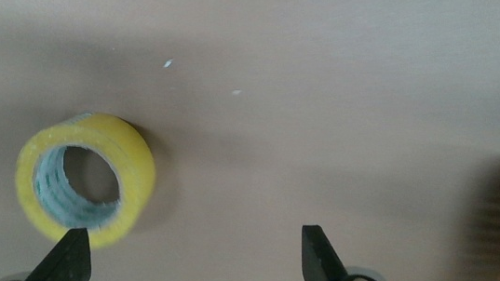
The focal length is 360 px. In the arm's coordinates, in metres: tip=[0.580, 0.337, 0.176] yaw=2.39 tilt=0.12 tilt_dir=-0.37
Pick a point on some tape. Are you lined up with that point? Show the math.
Tape: at (53, 207)
Where the gripper would land: (227, 138)
Gap right in the picture ≈ -0.151 m
Gap up in the picture ≈ -0.056 m
Picture right, in the arm's axes = (cos(yaw), sin(yaw)) = (cos(2.39), sin(2.39)) = (-0.731, 0.683)
Picture up, in the arm's axes = (-sin(yaw), cos(yaw)) = (-0.683, -0.731)
Move = gap right × picture right + gap up × picture up = -0.151 × (-0.731, 0.683) + (-0.056) × (-0.683, -0.731) = (0.149, -0.062) m
New position = tip + move = (0.580, 0.337) + (0.149, -0.062) = (0.729, 0.275) m
Distance to move = √(0.149² + (-0.062)²) = 0.161 m
Lined up (within 0.02 m)? 0.161 ≥ 0.02, so no
